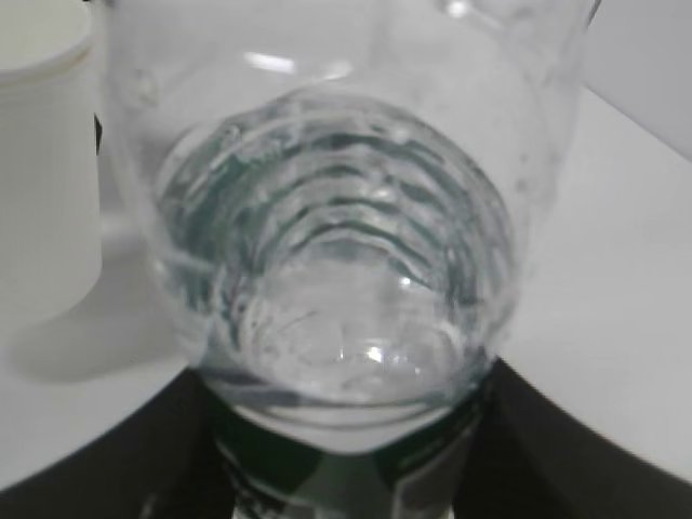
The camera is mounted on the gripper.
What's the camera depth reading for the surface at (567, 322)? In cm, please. About 27 cm.
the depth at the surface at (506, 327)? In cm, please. About 25 cm.
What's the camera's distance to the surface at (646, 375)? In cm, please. About 25 cm.
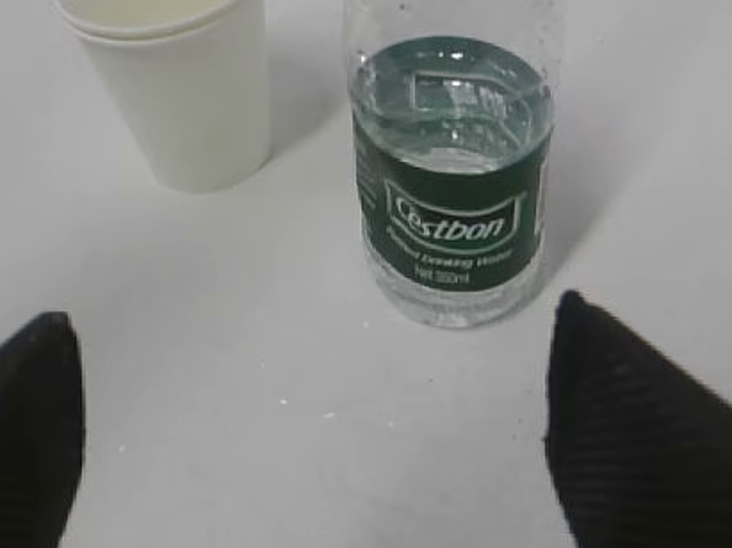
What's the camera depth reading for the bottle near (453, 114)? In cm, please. About 23 cm.
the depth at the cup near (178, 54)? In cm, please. About 28 cm.
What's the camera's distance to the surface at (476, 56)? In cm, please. About 22 cm.
